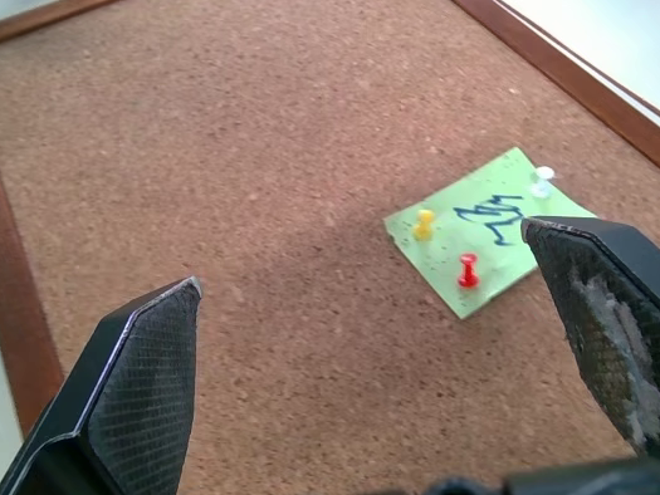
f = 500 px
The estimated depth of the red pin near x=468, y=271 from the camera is 20.3 cm.
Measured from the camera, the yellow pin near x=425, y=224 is 21.5 cm away.
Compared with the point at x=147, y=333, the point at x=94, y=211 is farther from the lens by 13.6 cm.
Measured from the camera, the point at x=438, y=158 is 23.6 cm away.
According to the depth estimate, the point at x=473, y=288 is 20.2 cm from the camera.
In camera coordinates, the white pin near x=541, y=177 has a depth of 23.2 cm.
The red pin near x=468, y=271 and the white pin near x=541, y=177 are 6.6 cm apart.
